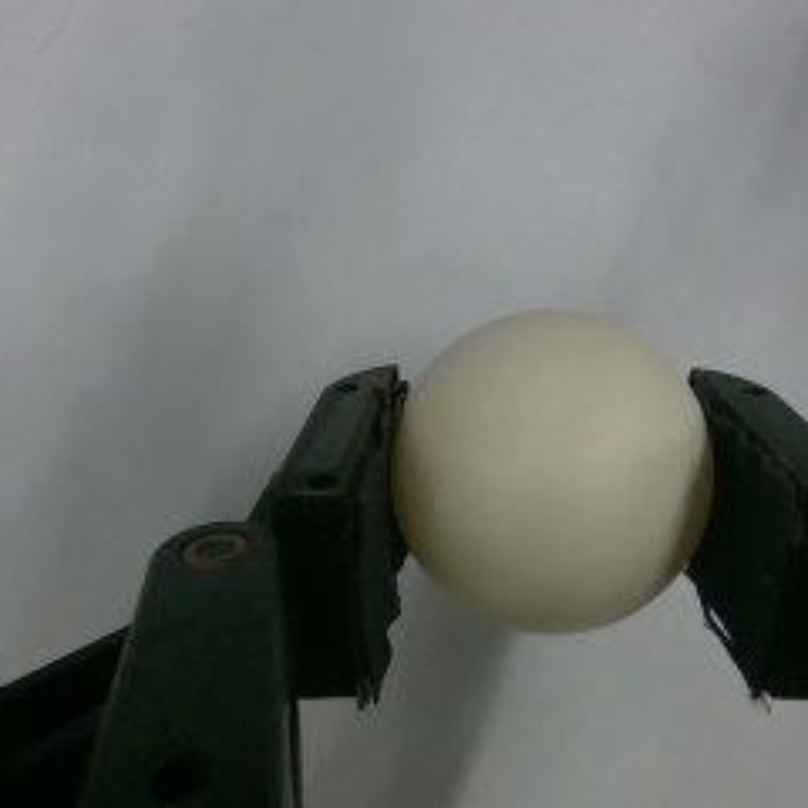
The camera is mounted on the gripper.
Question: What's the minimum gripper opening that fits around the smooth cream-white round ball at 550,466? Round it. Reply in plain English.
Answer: 3 cm

